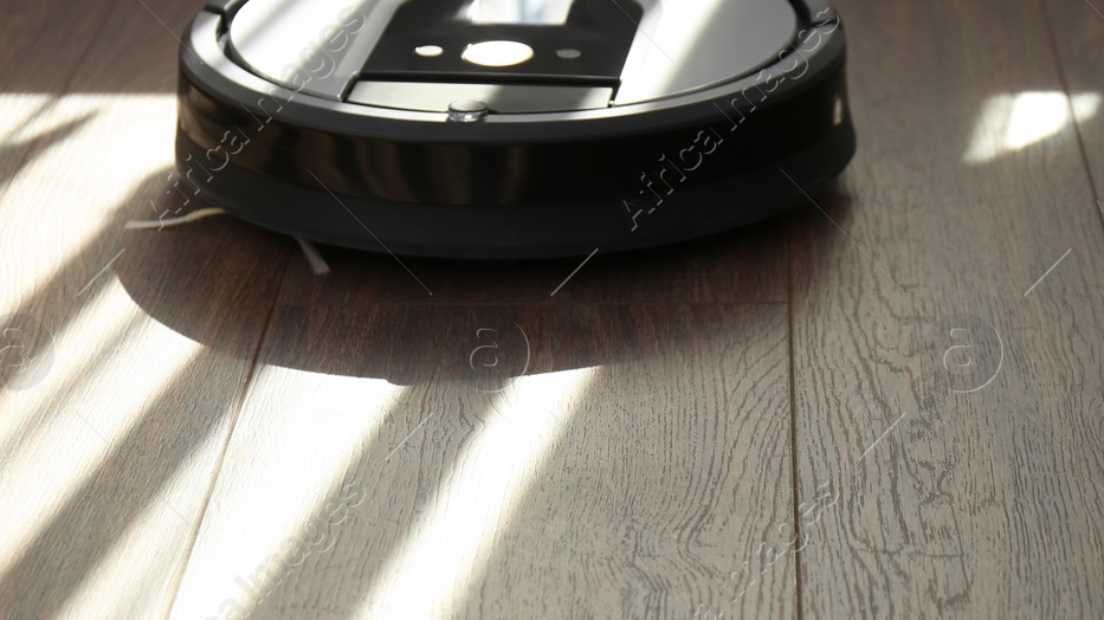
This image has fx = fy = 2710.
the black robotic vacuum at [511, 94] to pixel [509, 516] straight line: 0.26 metres.
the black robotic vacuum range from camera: 1.40 metres.
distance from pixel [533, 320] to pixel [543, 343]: 0.02 metres.
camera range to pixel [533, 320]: 1.37 metres.
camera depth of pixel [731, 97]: 1.40 metres.
